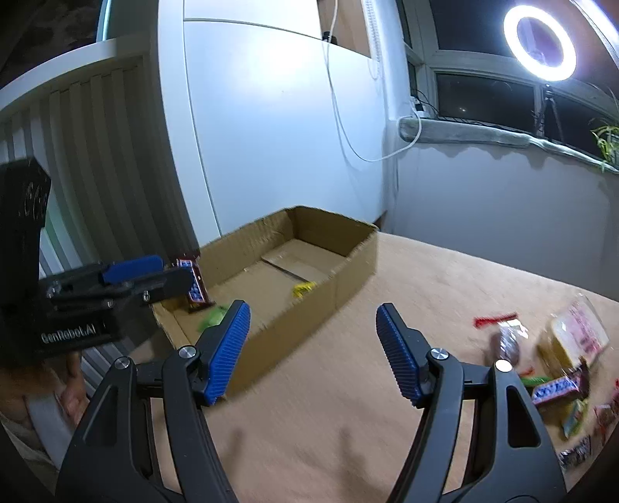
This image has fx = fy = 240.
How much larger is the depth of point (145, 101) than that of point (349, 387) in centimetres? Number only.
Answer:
8.0
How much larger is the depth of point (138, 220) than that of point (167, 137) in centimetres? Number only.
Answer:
10.8
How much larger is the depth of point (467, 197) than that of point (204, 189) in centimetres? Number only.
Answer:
32.6
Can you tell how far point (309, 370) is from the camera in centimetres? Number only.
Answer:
19.6
